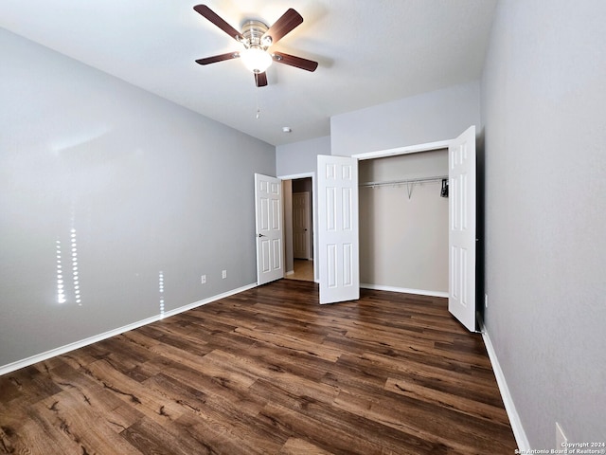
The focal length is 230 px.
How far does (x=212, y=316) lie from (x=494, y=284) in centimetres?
295

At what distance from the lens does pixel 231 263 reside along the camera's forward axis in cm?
388

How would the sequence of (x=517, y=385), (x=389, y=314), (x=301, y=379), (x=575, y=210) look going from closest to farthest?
(x=575, y=210)
(x=517, y=385)
(x=301, y=379)
(x=389, y=314)

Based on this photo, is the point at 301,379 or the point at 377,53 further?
the point at 377,53

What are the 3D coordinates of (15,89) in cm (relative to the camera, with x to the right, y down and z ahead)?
(-235, -113, 192)

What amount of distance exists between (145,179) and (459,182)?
11.7 ft

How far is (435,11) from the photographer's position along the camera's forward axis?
175 centimetres

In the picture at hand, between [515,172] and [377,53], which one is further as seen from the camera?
[377,53]

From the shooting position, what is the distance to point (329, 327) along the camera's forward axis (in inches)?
99.5

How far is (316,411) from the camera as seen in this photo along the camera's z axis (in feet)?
4.64

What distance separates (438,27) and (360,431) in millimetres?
2907

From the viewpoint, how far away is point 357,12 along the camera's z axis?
177cm

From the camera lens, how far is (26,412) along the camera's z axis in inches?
57.9

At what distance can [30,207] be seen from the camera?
1.99 meters

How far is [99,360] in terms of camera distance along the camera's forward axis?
6.63 ft

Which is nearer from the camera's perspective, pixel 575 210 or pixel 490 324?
pixel 575 210

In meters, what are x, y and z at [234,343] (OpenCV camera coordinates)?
(-0.66, 1.11, 2.25)

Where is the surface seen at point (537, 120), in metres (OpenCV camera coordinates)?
(1.00, -0.46, 1.00)

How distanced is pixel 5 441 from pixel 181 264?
199 cm

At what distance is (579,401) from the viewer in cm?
70

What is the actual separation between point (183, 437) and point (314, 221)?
341 centimetres

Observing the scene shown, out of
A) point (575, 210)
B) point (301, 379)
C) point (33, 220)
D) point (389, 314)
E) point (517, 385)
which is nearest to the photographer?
point (575, 210)

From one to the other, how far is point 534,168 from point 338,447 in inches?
63.7
